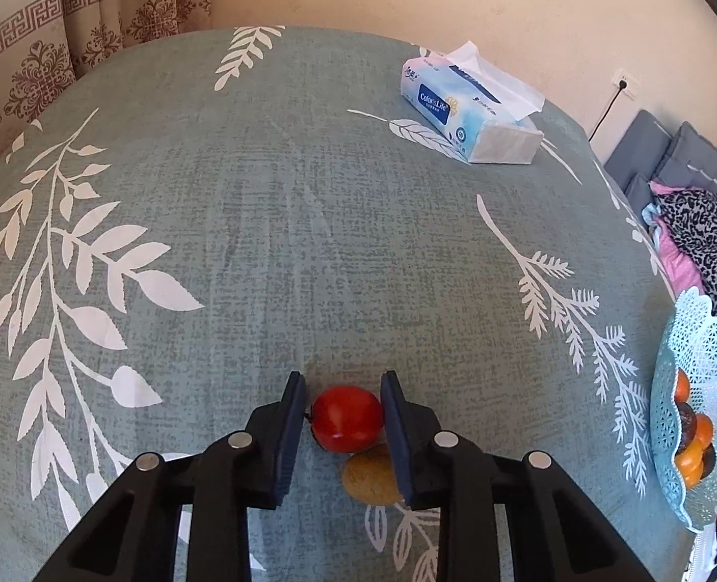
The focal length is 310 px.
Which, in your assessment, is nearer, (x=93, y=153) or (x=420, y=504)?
(x=420, y=504)

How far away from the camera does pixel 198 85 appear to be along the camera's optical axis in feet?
0.748

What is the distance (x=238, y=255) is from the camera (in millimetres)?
152

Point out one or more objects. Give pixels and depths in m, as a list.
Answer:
- counter (295, 219): 0.170 m
- brown kiwi (372, 479): 0.099 m
- red tomato (346, 419): 0.104 m

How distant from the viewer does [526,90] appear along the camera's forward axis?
0.671 feet

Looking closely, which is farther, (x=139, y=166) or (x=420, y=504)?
(x=139, y=166)

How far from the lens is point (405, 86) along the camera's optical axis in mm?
264

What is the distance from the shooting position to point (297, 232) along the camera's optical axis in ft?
0.545

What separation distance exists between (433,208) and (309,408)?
144 millimetres

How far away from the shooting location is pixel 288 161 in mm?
191

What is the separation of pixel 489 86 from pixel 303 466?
31.5 centimetres

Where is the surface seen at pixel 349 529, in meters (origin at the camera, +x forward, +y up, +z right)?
(0.101, -0.097, -0.002)

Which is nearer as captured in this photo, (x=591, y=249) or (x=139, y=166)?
(x=139, y=166)

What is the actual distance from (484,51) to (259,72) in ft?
3.023

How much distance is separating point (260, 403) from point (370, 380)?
49 mm

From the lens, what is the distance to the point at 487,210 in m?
0.208

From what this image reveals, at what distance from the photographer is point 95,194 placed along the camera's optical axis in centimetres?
14.8

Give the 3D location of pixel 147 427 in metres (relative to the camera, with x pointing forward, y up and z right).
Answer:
(0.102, -0.058, -0.089)
